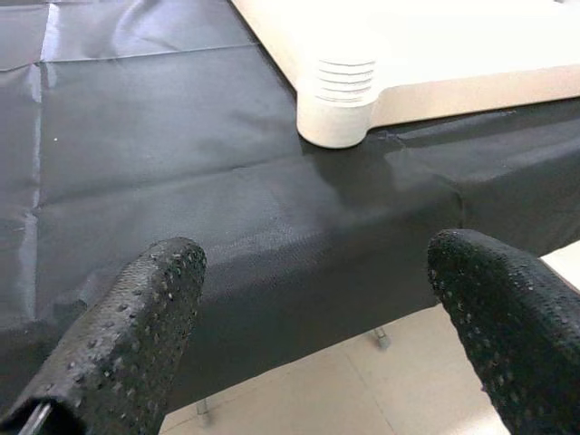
The collar at pixel <336, 100> appears at a camera distance of 0.245 meters.
Of pixel <366, 384> and pixel <221, 264>, the more remote from the camera is pixel <366, 384>.
Pixel <420, 177> sits 0.256 meters from the camera.
Out of pixel <201, 169> and pixel <222, 247>, closest to the camera is pixel <222, 247>.
